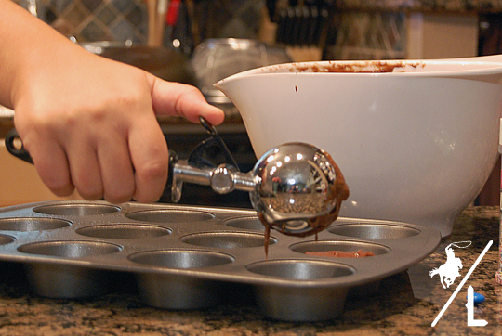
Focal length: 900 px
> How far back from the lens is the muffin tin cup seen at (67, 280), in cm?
53.2
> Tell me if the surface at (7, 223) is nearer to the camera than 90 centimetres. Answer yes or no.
Yes
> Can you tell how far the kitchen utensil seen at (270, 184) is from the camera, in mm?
509
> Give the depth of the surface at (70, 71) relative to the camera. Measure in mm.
560
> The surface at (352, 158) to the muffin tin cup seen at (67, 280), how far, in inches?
9.4
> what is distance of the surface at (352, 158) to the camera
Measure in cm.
66.5
